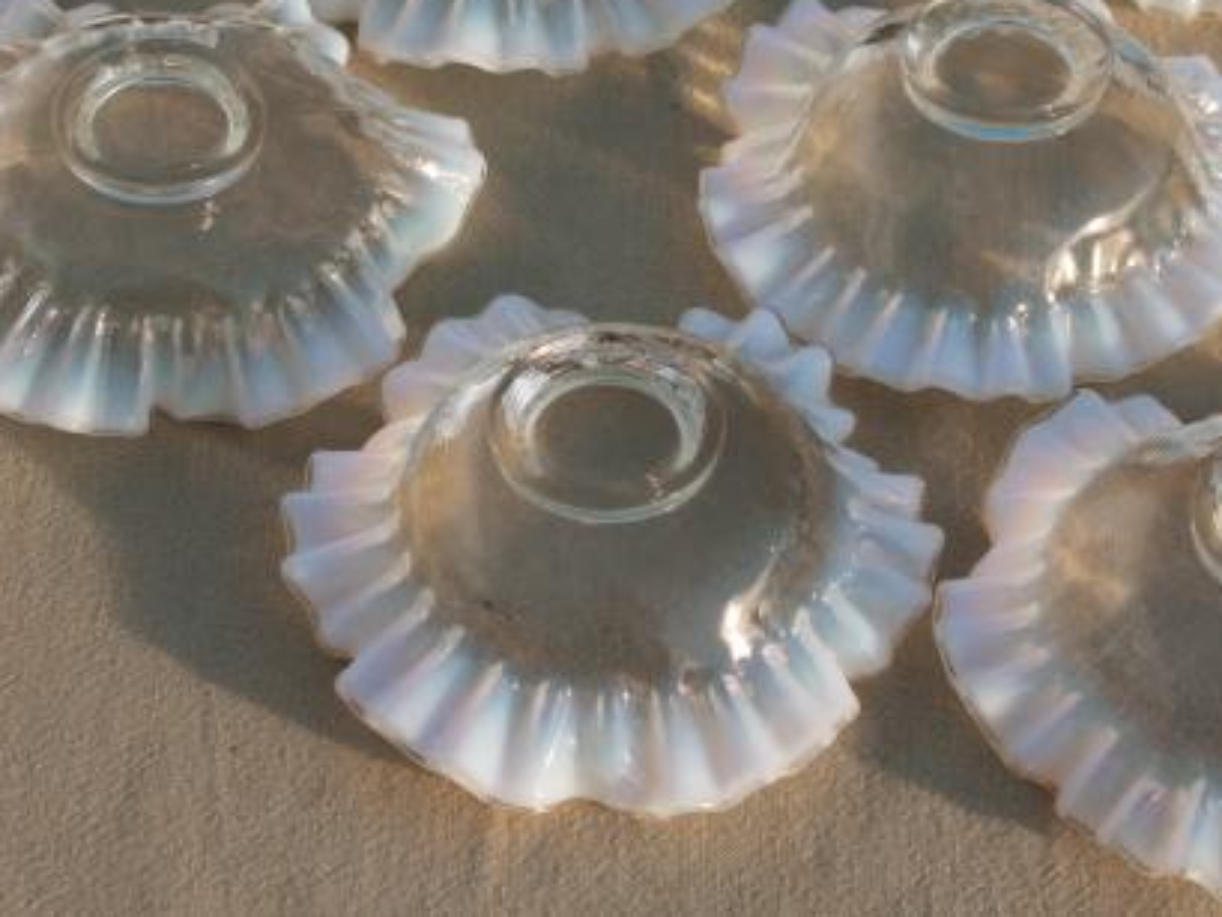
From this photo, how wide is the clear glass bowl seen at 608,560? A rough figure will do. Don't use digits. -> one hundred fifty millimetres
